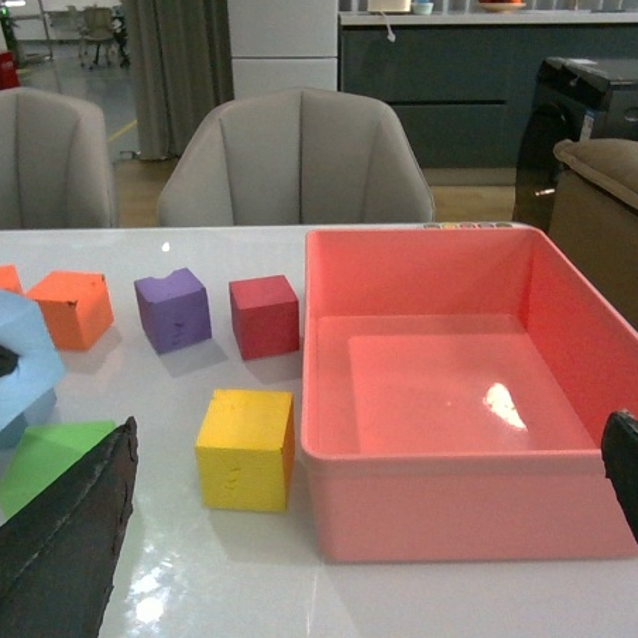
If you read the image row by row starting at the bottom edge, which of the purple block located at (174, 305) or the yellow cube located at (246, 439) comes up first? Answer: the yellow cube
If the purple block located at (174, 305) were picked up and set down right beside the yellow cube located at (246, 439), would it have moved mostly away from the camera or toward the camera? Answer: toward the camera
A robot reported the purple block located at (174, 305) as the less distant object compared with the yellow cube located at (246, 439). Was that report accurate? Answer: no
